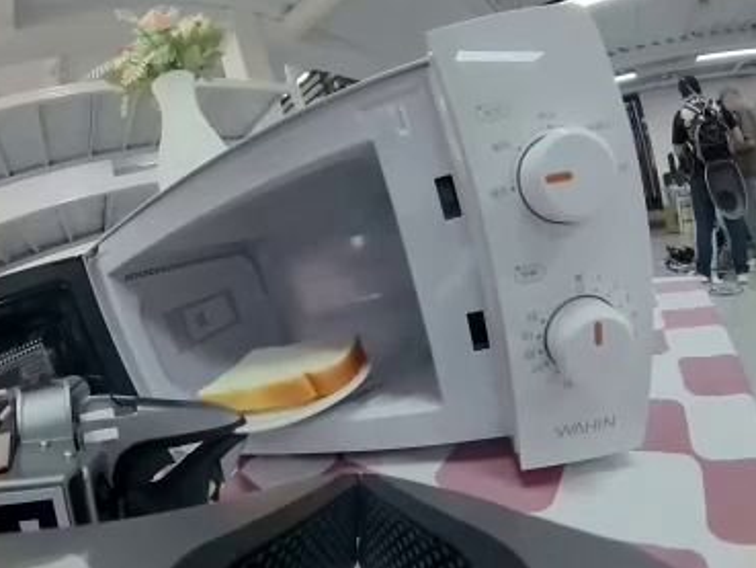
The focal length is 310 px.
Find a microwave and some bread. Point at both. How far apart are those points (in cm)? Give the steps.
Microwave: pixel (451, 214), depth ≈ 15.9 cm
Bread: pixel (296, 374), depth ≈ 22.8 cm
Offset across the image ≈ 13.9 cm
Depth offset = 22.8 − 15.9 = 6.9 cm
Total distance = √(offset across the image² + depth offset²) = √(13.9² + 6.9²) = 15.5 cm
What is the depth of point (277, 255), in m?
0.48
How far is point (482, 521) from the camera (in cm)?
7.3
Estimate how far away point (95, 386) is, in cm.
23.3
